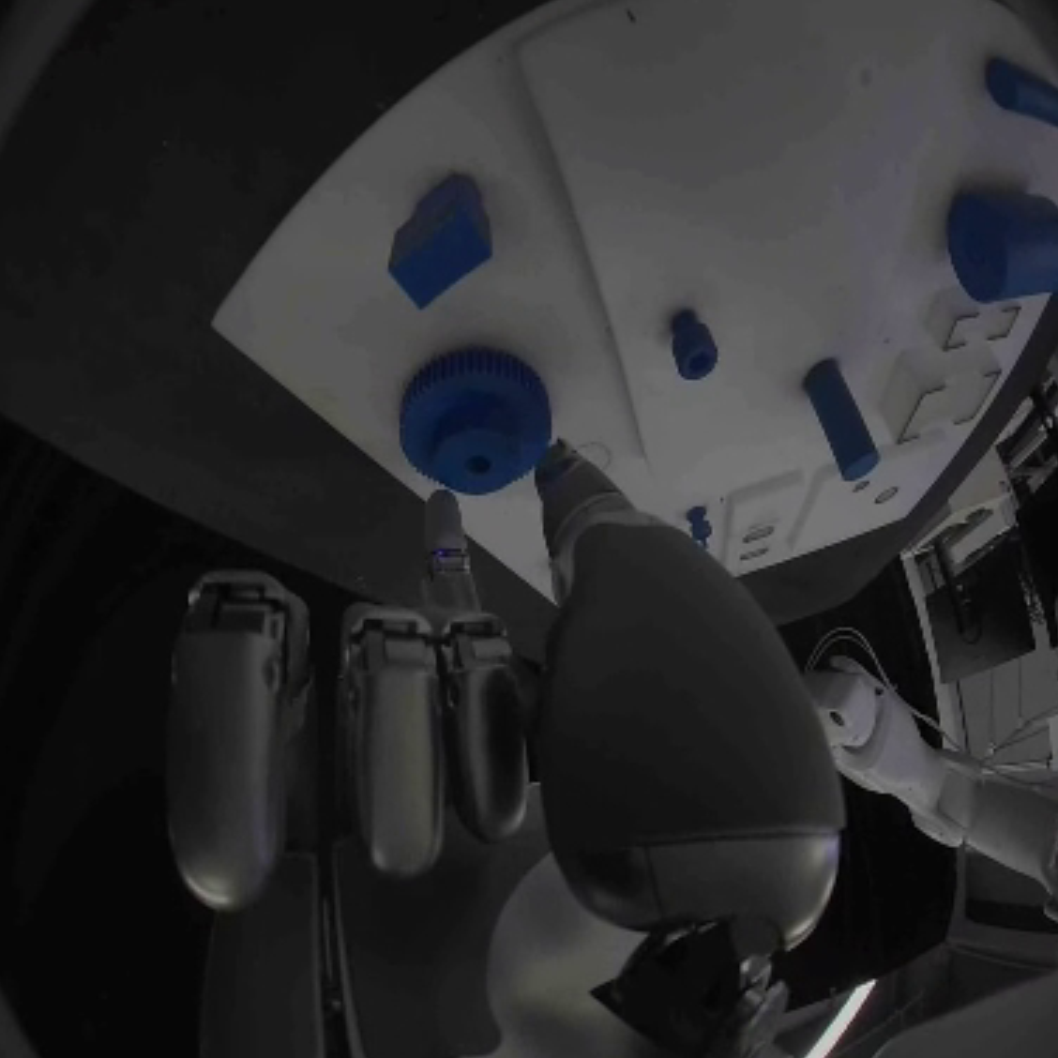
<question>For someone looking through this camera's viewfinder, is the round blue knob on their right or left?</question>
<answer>right</answer>
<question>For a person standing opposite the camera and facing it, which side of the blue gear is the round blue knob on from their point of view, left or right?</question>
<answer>left</answer>
